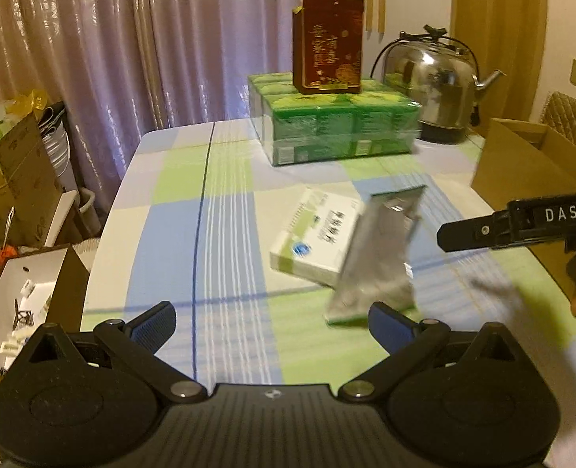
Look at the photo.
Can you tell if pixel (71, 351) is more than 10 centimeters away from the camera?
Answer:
no
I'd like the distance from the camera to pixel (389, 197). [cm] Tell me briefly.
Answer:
Pixel (389, 197) sits 29.8 centimeters from the camera.
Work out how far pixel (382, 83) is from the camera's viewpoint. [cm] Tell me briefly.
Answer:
In camera coordinates, pixel (382, 83) has a depth of 56.1 centimeters.
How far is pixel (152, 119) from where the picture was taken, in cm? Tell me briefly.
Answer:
The depth of pixel (152, 119) is 121.6 centimeters.
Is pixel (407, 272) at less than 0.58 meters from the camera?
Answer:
yes
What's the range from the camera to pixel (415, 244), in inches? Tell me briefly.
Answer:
Along the camera's viewing axis, pixel (415, 244) is 13.2 inches out.
